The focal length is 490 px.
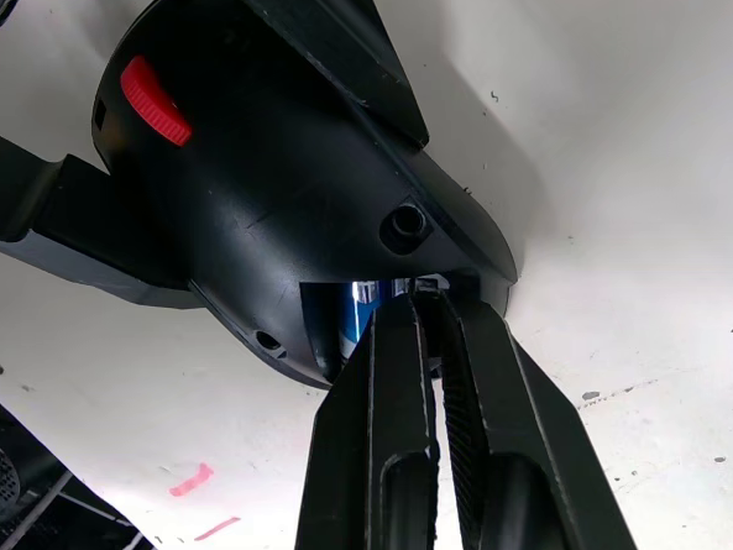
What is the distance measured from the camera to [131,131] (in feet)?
0.343

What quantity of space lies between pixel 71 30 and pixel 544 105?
0.391 feet

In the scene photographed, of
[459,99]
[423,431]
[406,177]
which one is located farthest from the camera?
[459,99]

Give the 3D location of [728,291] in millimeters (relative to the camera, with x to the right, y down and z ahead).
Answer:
(89, 4, 116)

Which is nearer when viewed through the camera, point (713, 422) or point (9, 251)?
point (9, 251)

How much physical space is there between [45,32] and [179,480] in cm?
15.3

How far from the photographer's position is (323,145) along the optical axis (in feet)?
0.300

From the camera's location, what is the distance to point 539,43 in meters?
0.105

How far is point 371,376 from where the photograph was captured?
0.070 meters

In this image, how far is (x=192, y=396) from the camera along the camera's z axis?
165 millimetres

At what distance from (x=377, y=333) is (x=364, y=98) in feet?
0.136

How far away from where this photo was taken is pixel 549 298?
0.127m

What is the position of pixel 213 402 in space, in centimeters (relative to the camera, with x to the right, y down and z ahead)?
(-5.2, 4.3, 16.5)

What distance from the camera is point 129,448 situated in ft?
0.585

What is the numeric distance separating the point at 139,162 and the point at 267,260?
0.037 m

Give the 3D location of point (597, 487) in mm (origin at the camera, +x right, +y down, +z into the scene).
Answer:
(28, 26, 58)

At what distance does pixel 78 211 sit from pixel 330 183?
0.175ft

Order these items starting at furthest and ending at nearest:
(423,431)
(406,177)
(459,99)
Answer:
(459,99) > (406,177) > (423,431)

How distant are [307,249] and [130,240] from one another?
0.136ft

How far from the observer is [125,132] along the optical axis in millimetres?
105

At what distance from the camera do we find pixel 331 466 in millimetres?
60

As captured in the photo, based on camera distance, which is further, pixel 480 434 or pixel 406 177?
pixel 406 177
